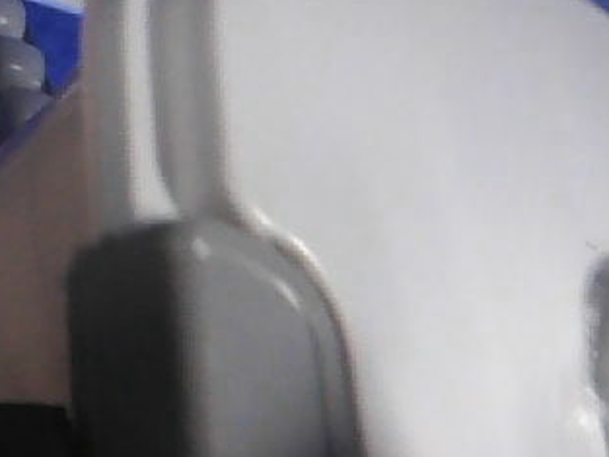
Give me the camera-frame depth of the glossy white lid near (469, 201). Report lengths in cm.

Estimated at 15.0 cm.

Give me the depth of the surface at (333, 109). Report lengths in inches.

Somewhere near 5.1 in.

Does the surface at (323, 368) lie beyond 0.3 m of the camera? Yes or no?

No

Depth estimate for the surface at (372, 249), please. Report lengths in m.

0.128 m or so.

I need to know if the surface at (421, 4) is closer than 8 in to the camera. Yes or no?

Yes

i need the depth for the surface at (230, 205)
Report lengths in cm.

11.0 cm or so.

